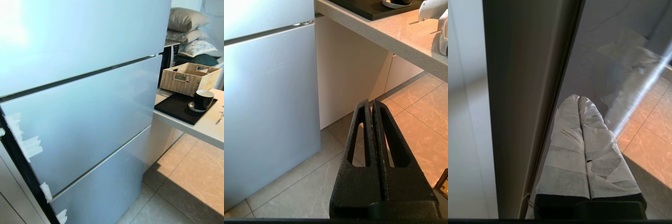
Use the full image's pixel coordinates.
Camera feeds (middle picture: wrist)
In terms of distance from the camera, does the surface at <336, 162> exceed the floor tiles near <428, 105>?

No

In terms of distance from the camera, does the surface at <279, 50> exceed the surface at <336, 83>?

No

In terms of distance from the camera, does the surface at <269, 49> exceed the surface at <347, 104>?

No

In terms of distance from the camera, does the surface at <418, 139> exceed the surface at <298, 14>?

Yes

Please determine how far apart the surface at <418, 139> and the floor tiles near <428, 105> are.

About 365 mm

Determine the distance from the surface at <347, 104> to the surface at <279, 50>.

About 652 mm

